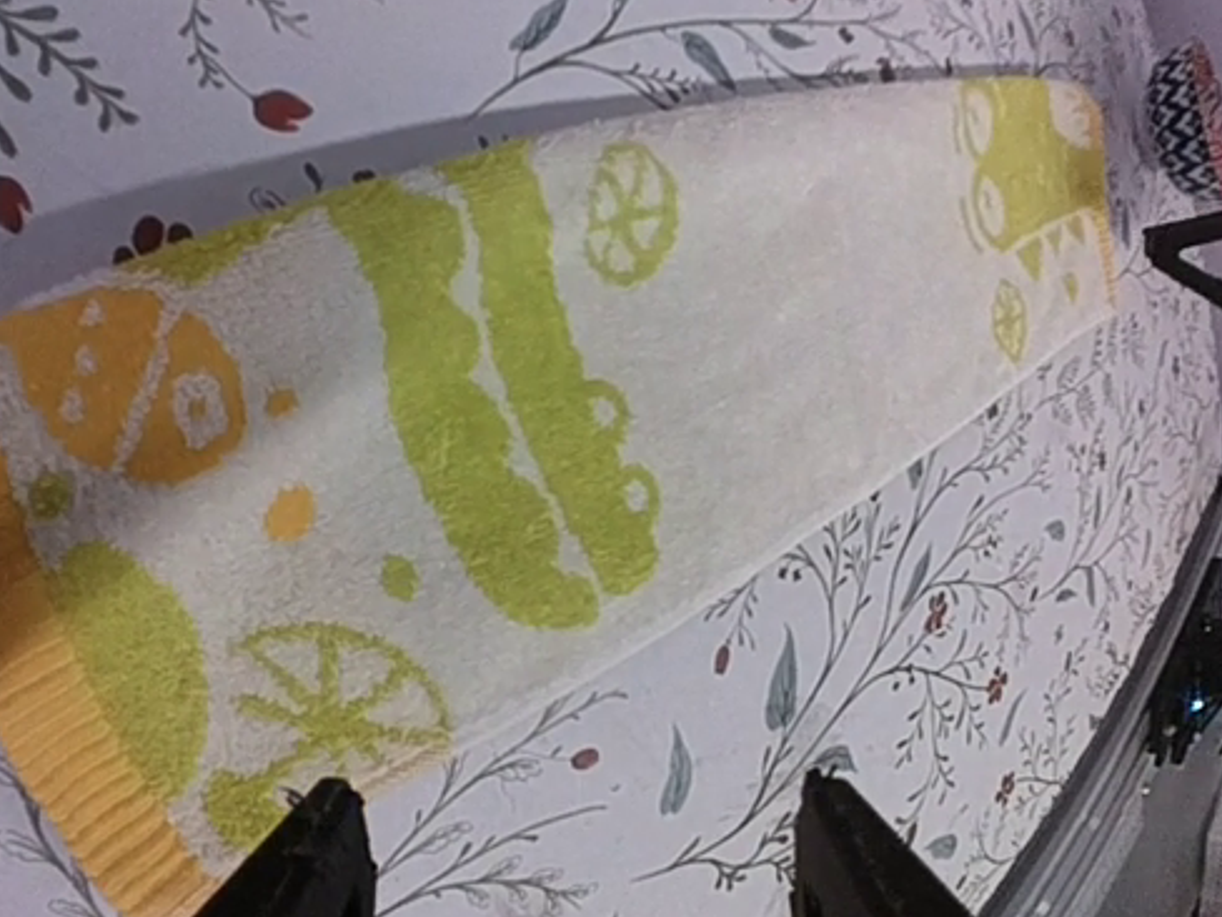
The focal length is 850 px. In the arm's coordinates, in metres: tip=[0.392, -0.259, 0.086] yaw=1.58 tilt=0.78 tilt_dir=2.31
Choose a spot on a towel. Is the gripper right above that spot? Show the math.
Towel: at (329, 482)
Going straight down, the gripper lands at: (353, 674)
Error right in the image ≈ -0.004 m
Error up in the image ≈ 0.038 m
Image right, in the arm's axes = (cos(yaw), sin(yaw)) = (cos(1.58), sin(1.58)) = (-0.009, 1.000)
Image up, in the arm's axes = (-sin(yaw), cos(yaw)) = (-1.000, -0.009)
Move = error right · image right + error up · image up = -0.004 · (-0.009, 1.000) + 0.038 · (-1.000, -0.009) = (-0.038, -0.004) m
New position = tip + move = (0.392, -0.259) + (-0.038, -0.004) = (0.354, -0.263) m
Length of the move = √((-0.038)² + (-0.004)²) = 0.038 m
Lined up (within 0.02 m)? 0.038 ≥ 0.02, so no
